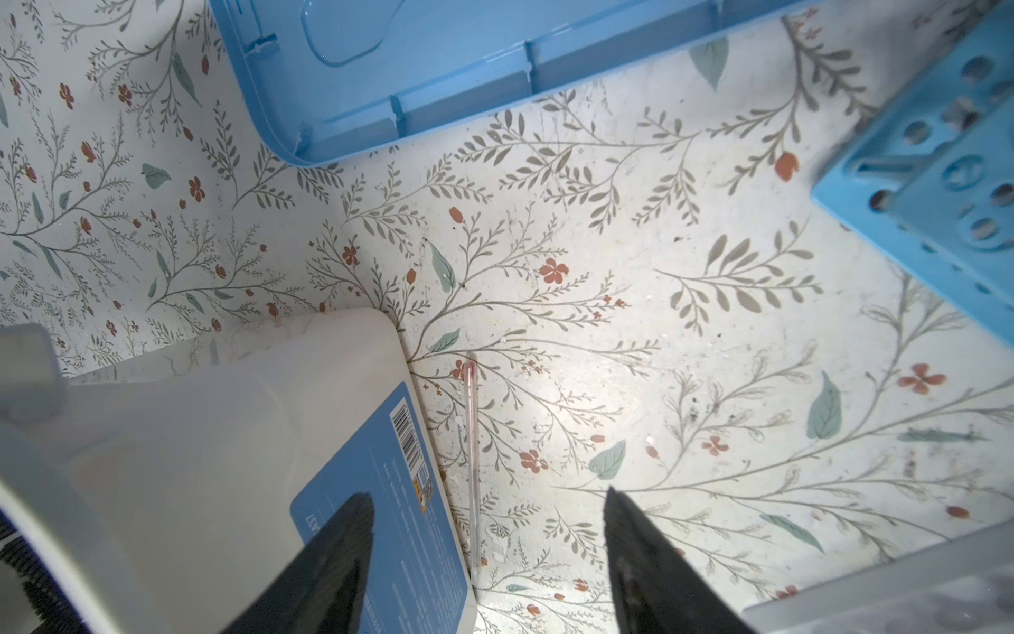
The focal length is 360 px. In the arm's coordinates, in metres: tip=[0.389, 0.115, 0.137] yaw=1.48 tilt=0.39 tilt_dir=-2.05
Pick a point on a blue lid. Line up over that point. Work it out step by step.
Blue lid: at (354, 73)
Spot straight below the gripper: (561, 332)
Offset right in the image ≈ -0.119 m
Offset up in the image ≈ 0.130 m
Image right, in the arm's axes = (cos(yaw), sin(yaw)) = (cos(1.48), sin(1.48)) = (0.091, 0.996)
Image up, in the arm's axes = (-sin(yaw), cos(yaw)) = (-0.996, 0.091)
Move = offset right × image right + offset up × image up = -0.119 × (0.091, 0.996) + 0.130 × (-0.996, 0.091) = (-0.140, -0.107) m
New position = tip + move = (0.389, 0.115) + (-0.140, -0.107) = (0.249, 0.008) m
Length of the move = √((-0.140)² + (-0.107)²) = 0.176 m
Lined up already (within 0.02 m)? 0.176 ≥ 0.02, so no
